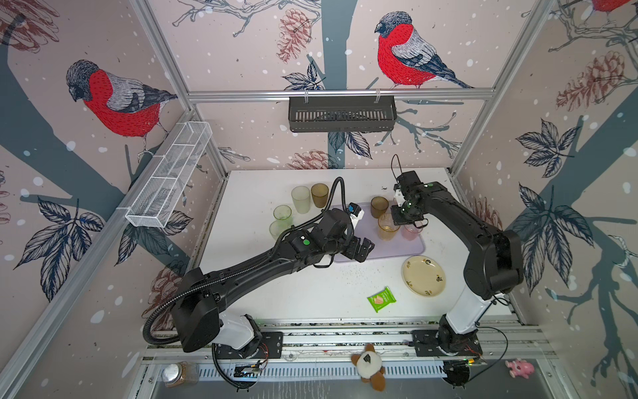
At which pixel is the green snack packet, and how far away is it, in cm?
(384, 298), 82.2 cm
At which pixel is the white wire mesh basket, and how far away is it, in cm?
(153, 207), 70.5 cm
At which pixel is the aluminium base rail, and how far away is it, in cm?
(273, 334), 76.0 cm
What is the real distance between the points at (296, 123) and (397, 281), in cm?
70.4
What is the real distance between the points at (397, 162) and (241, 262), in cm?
53.7
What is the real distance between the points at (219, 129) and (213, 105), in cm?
11.2
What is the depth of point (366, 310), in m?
0.814
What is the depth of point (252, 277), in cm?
46.5
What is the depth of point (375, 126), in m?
0.912
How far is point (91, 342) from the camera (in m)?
0.582
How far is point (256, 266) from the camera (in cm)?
46.9
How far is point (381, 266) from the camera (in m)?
0.908
